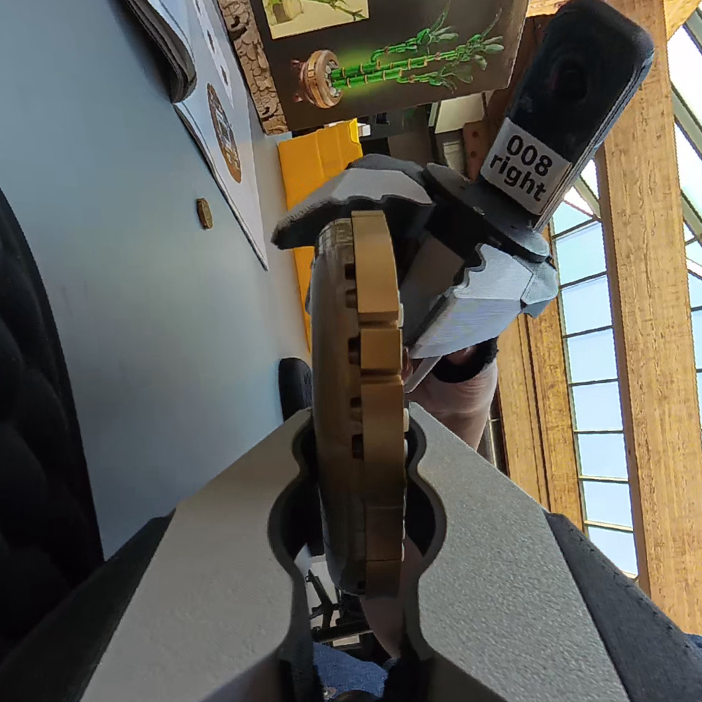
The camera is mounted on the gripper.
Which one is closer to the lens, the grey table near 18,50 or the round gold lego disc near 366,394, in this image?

round gold lego disc

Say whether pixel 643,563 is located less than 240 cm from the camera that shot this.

No

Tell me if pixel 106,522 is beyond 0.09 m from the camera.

Yes

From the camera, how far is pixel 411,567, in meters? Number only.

0.312

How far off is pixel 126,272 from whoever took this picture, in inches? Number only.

8.0

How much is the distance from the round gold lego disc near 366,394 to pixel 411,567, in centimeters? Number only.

24.9

